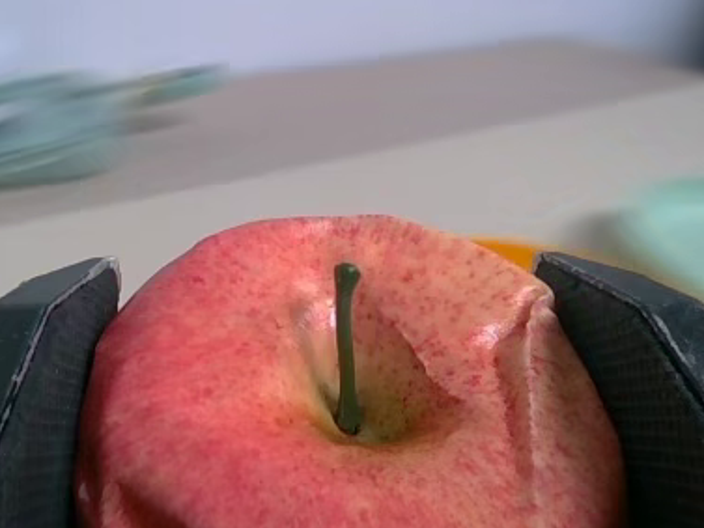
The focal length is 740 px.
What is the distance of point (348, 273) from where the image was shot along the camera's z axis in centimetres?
9.2

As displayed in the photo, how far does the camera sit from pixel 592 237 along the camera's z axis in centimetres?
41.2

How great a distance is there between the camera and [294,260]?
94mm

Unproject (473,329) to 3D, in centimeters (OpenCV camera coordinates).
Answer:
(1.4, 0.7, 8.7)

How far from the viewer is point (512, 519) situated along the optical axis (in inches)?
2.67

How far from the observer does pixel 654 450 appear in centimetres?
7.3

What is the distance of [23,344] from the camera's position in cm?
6.6

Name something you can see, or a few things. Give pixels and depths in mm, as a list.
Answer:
- apple (344, 487): 68 mm

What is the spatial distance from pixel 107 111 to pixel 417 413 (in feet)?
1.590

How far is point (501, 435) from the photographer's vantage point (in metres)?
0.075

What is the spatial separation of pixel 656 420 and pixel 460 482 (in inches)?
0.75

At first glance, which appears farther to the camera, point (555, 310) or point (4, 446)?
point (555, 310)

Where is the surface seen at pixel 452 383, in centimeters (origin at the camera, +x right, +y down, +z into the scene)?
(1.0, 1.3, 8.1)

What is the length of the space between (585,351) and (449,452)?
23 mm

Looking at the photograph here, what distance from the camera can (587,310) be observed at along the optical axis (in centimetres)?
8.6

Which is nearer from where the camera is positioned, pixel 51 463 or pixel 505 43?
pixel 51 463

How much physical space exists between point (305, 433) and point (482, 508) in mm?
18
